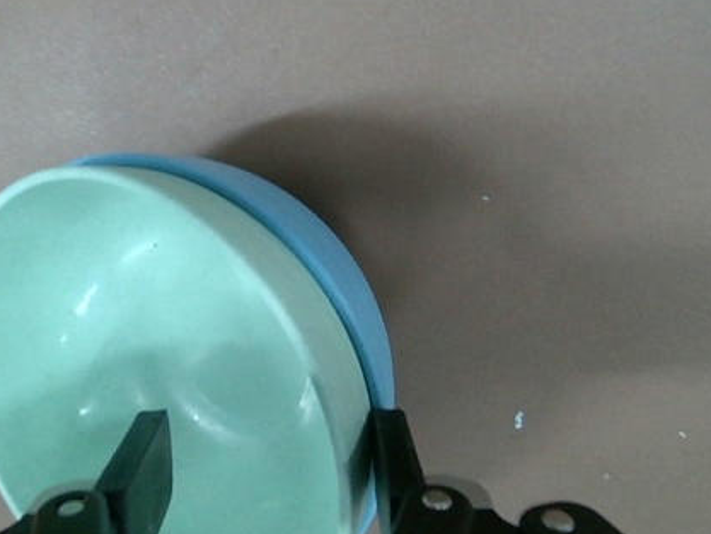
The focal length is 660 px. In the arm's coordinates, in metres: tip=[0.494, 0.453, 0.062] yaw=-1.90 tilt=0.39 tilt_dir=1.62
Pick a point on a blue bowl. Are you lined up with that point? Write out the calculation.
Blue bowl: pixel (336, 260)
Going straight down, the gripper lands at: (347, 334)
Offset right in the image ≈ 0.011 m
Offset up in the image ≈ 0.044 m
Image right, in the arm's axes = (cos(yaw), sin(yaw)) = (cos(-1.90), sin(-1.90)) = (-0.323, -0.946)
Image up, in the arm's axes = (-sin(yaw), cos(yaw)) = (0.946, -0.323)
Move = offset right × image right + offset up × image up = 0.011 × (-0.323, -0.946) + 0.044 × (0.946, -0.323) = (0.038, -0.025) m
Target = tip + move = (0.494, 0.453) + (0.038, -0.025) = (0.532, 0.428) m
Length of the move = √(0.038² + (-0.025)²) = 0.045 m
Lined up (within 0.02 m)? 0.045 ≥ 0.02, so no
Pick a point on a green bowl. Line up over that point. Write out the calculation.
Green bowl: pixel (121, 354)
Going straight down, the gripper lands at: (347, 334)
Offset right in the image ≈ -0.067 m
Offset up in the image ≈ -0.003 m
Image right, in the arm's axes = (cos(yaw), sin(yaw)) = (cos(-1.90), sin(-1.90)) = (-0.323, -0.946)
Image up, in the arm's axes = (-sin(yaw), cos(yaw)) = (0.946, -0.323)
Move = offset right × image right + offset up × image up = -0.067 × (-0.323, -0.946) + (-0.003) × (0.946, -0.323) = (0.019, 0.064) m
Target = tip + move = (0.494, 0.453) + (0.019, 0.064) = (0.513, 0.517) m
Length of the move = √(0.019² + 0.064²) = 0.067 m
Lined up to begin with (within 0.02 m)? 0.067 ≥ 0.02, so no
